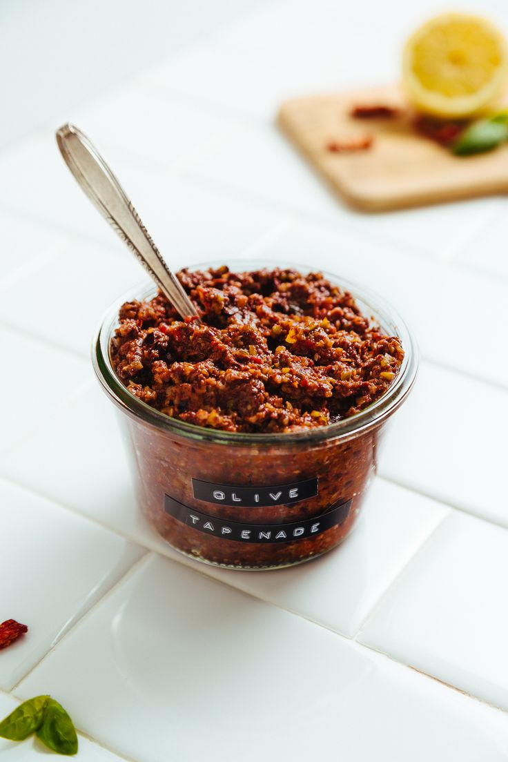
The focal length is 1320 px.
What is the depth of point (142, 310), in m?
0.469
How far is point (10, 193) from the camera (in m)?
0.698
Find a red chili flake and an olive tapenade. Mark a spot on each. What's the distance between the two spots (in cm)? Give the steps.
Red chili flake: at (374, 112), depth ≈ 77.1 cm
Olive tapenade: at (255, 411), depth ≈ 42.9 cm
Offset across the image ≈ 18.1 cm
Depth offset = 77.1 - 42.9 = 34.2 cm
Straight-line distance = √(offset across the image² + depth offset²) = √(18.1² + 34.2²) = 38.7 cm
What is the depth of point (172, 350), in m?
0.452
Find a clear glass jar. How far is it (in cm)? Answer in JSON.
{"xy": [252, 469], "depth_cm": 42.9}
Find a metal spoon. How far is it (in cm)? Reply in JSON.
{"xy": [119, 211], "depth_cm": 44.2}
